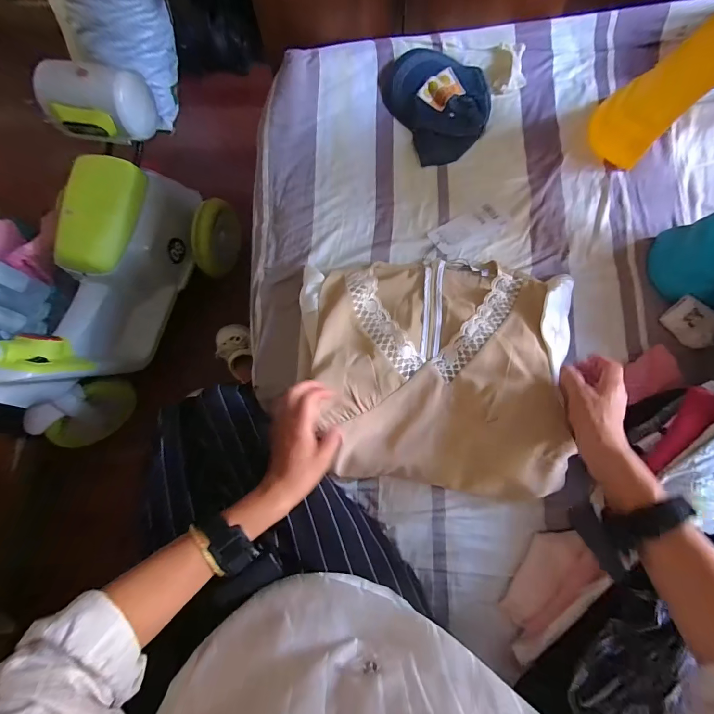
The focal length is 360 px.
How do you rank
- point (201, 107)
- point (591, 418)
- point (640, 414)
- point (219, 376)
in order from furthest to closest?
point (201, 107) → point (219, 376) → point (640, 414) → point (591, 418)

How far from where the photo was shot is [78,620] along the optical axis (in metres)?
0.284

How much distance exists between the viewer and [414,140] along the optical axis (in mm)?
630

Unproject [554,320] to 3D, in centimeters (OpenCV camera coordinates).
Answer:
(28.6, -5.3, 52.3)

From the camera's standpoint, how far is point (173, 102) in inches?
51.91

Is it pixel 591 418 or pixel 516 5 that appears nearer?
pixel 591 418

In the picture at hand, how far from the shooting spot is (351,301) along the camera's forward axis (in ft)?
1.762

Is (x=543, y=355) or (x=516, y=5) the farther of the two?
(x=516, y=5)

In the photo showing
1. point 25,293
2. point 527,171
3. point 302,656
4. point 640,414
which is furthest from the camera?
point 25,293

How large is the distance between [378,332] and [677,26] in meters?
0.787

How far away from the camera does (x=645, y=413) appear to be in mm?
480

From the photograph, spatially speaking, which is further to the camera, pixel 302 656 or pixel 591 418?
pixel 591 418

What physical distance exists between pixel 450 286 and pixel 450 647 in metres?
0.445

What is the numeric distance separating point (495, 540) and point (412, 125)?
67.4cm

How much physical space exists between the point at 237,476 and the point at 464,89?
742mm

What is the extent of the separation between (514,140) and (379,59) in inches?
11.45

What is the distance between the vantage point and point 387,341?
0.520m

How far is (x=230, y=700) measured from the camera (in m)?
0.304

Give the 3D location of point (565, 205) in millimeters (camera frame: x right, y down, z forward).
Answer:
(344, -251, 599)

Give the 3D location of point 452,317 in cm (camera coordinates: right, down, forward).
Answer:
(14.0, -5.8, 53.0)

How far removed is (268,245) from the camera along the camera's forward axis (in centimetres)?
62.1

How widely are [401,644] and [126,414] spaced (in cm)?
93.6

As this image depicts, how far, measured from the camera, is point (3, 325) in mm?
826
